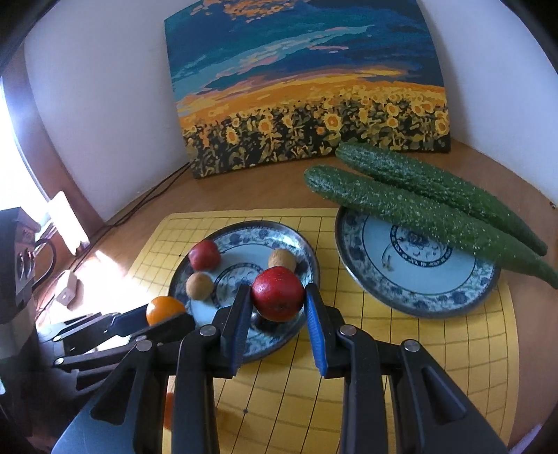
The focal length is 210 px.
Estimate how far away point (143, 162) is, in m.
0.409
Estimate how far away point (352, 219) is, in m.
0.205
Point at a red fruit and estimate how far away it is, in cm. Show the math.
Pixel: (278, 292)
Opposite edges: (262, 272), (294, 316)
Size in the image = √((294 − 262)² + (316 − 272)²) = 54 px
Physical size ≈ 3.0 cm
Depth = focal length × physical size / size in the image = 210 × 3.0 / 54 = 11.7 cm
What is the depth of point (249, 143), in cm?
34.4
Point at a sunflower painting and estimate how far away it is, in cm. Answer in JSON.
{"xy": [274, 81], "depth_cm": 28.4}
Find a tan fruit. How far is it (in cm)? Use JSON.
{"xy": [198, 284], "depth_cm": 17.7}
